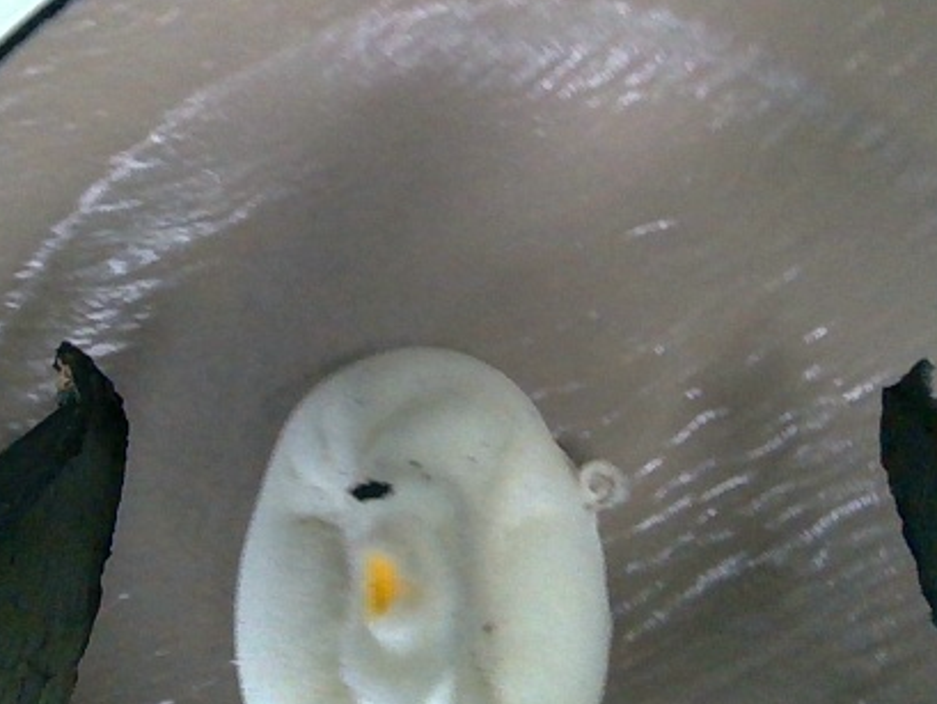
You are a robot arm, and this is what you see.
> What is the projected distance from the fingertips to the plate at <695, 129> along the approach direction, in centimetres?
5.2
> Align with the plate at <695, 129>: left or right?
right
